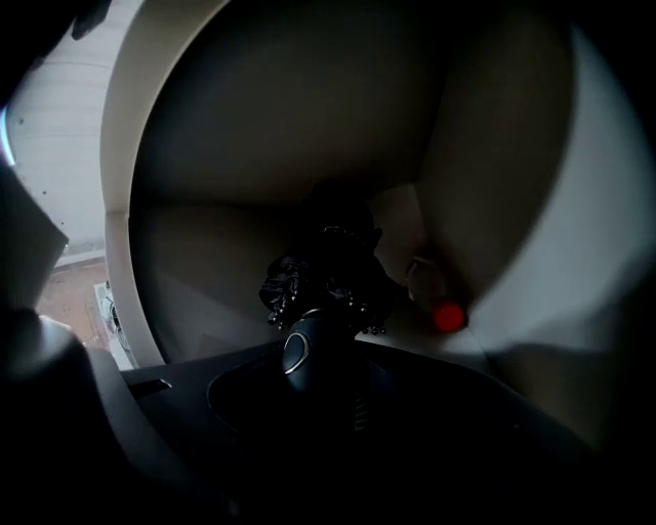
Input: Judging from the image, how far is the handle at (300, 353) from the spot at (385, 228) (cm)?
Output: About 32.3 cm, straight-line.
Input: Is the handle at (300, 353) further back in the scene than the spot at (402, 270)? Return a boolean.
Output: False
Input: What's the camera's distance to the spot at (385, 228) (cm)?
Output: It's 33.6 cm away.
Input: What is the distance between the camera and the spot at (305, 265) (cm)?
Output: It's about 10.2 cm away.
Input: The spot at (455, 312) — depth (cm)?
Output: 14.5 cm or so.
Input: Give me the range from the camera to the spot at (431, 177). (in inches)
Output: The depth is 7.3 in.
